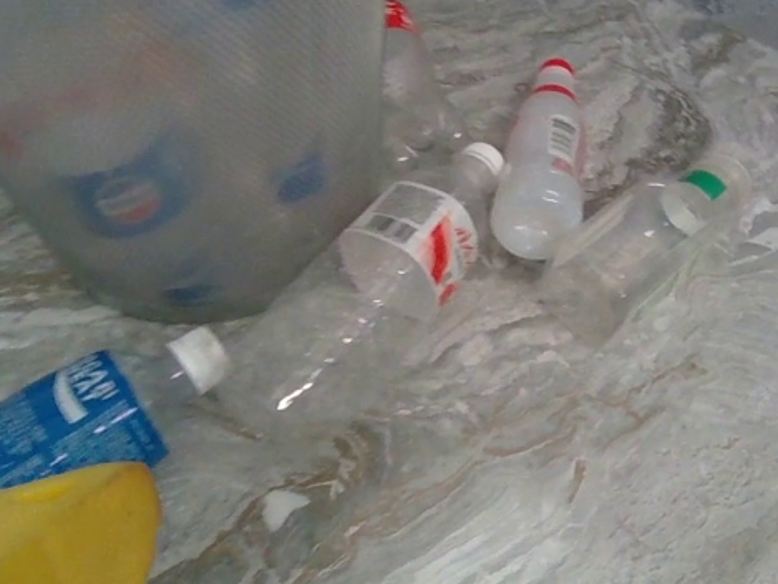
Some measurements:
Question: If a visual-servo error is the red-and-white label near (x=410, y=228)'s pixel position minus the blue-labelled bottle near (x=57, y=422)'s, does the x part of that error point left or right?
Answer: right

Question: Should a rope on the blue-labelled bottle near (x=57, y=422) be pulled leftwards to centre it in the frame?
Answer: no

